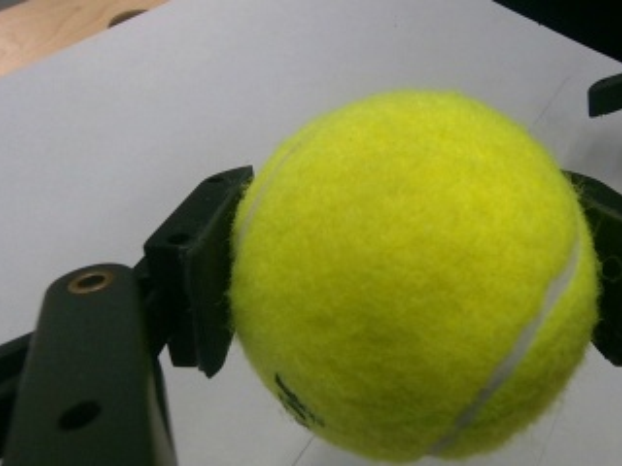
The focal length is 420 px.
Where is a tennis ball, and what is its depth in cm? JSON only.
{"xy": [413, 298], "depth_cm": 4.8}
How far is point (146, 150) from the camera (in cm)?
25.9
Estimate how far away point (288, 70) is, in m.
0.32
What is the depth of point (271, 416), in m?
0.19
